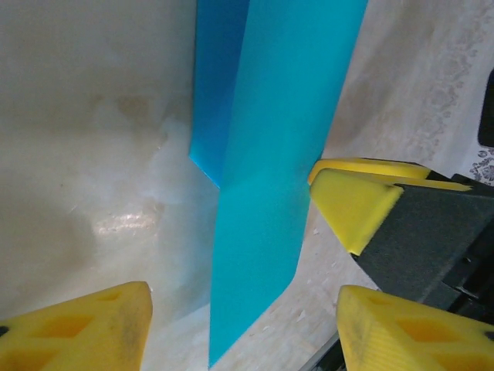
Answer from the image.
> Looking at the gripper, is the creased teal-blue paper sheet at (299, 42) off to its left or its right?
Right.
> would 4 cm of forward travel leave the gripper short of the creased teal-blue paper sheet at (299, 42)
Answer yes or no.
Yes.
